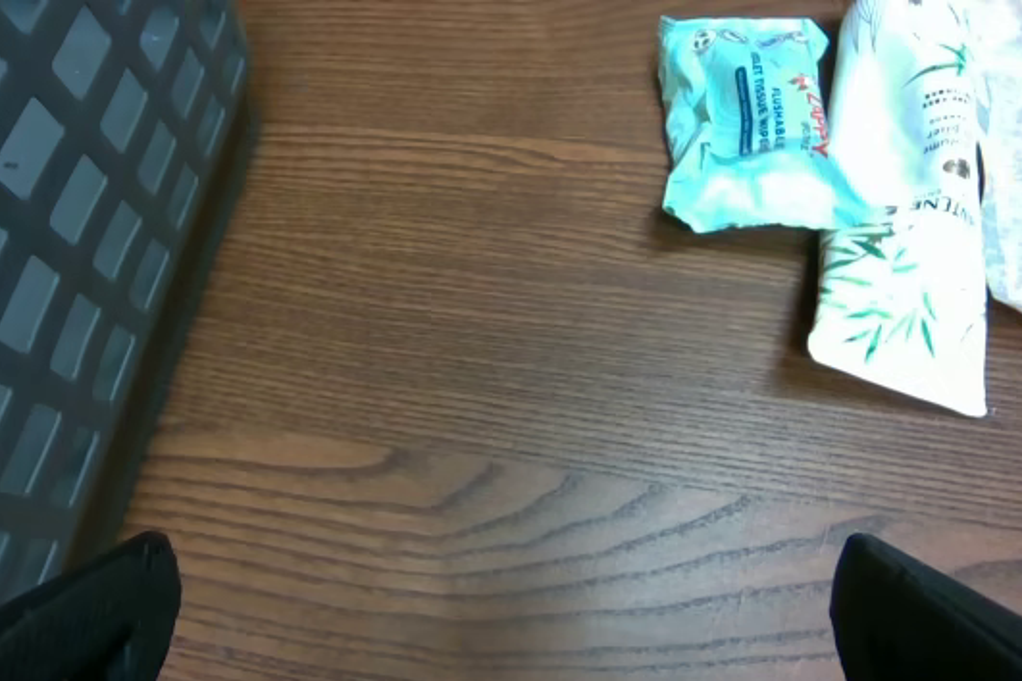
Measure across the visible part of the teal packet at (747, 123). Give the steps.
Physical size ≈ 6.7 cm
Endpoints: (667, 125), (825, 122)
Size in pixels = √((825 − 667)² + (125 − 122)²) = 158 px
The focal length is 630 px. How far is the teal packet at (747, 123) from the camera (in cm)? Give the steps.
Distance = focal length × physical size / size in pixels = 630 × 6.7 / 158 = 26.7 cm
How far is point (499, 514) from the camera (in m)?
0.236
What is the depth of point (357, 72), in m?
0.337
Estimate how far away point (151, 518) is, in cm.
24.8
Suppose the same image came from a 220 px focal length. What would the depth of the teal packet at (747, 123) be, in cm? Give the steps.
Distance = focal length × physical size / size in pixels = 220 × 6.7 / 158 = 9.3 cm
